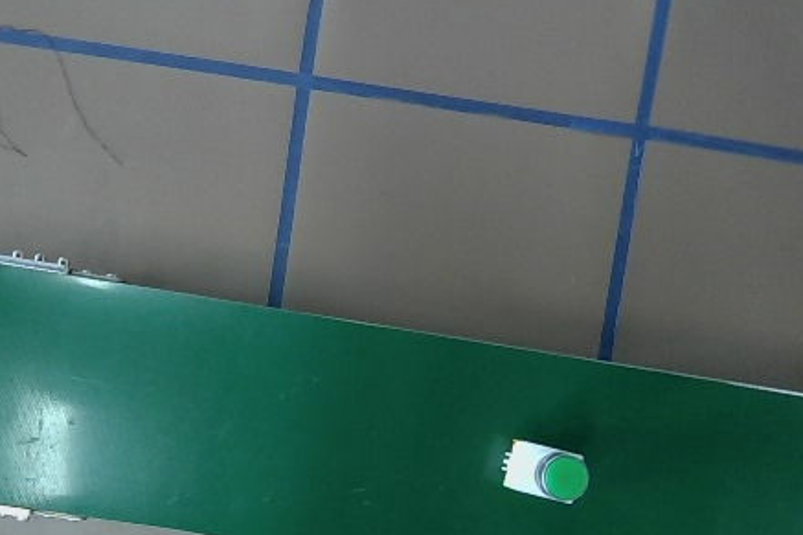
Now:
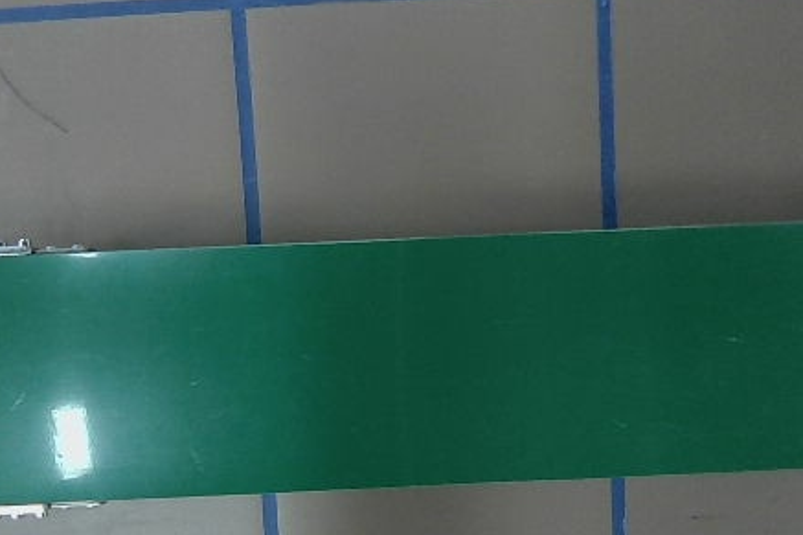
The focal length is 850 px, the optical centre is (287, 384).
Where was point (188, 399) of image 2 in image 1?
[184, 438]
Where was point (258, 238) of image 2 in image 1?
[279, 301]
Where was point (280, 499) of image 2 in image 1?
out of view
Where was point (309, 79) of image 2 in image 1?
[355, 165]
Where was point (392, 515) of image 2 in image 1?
out of view
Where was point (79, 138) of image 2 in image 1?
[132, 174]
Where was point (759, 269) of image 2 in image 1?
[733, 424]
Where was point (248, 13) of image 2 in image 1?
[313, 94]
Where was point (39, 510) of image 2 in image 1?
[22, 513]
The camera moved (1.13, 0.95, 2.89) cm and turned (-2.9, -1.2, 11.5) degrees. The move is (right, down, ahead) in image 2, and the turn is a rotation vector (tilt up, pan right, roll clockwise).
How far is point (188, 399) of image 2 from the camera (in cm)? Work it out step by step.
In image 1: (184, 438)
Lens distortion: small
With the camera's turn undone = (184, 438) rotated by (2.9, 1.2, -11.5) degrees = (211, 413)
Parallax in x = 211 − 188 = 23 px
Pixels from centre = 211 − 287 = -76 px
Depth = (focal length × move right − pixels from centre × move ahead) ÷ parallax = (850 × 1.13 − (-76) × 2.89) ÷ 23 = (960.5 − (-219.64)) ÷ 23 = 1180.14 ÷ 23 = 51.3 cm
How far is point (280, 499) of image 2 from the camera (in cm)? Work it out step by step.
In image 1: out of view, so can't triangulate
Depth ≈ 58.6 cm
